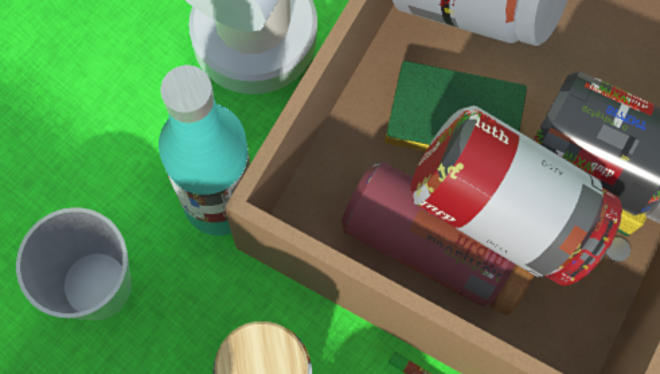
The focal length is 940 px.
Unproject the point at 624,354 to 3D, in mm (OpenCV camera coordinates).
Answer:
(208, 119, 689)

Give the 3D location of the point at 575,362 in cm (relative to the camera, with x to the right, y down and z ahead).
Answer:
(18.6, 13.3, 73.3)

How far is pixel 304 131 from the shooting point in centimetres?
71.8

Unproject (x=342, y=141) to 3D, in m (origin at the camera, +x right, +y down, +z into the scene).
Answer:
(0.010, -0.037, 0.781)

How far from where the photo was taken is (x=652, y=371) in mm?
616

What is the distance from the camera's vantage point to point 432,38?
811 millimetres

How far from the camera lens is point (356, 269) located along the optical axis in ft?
2.066

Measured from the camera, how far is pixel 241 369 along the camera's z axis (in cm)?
58.3

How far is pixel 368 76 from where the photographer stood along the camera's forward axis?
0.799 metres

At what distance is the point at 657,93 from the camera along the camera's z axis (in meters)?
0.801

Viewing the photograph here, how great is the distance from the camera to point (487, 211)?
0.628 metres

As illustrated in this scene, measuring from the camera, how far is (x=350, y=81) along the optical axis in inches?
31.38
